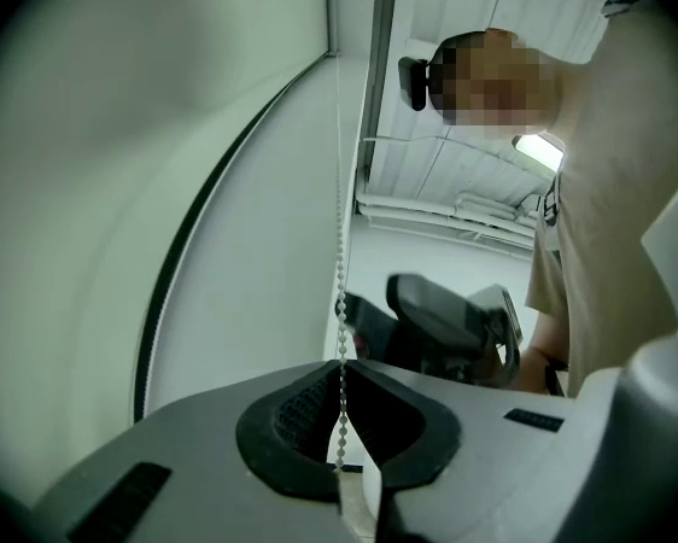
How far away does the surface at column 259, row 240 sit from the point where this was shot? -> 0.23 m
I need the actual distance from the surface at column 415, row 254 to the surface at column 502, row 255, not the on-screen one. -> 1.38 m
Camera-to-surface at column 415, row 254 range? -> 1.98 m
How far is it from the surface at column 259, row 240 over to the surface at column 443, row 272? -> 2.14 m
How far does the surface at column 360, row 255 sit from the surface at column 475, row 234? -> 1.50 m
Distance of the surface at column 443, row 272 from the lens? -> 1.93 m
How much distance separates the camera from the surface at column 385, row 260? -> 1.95 m
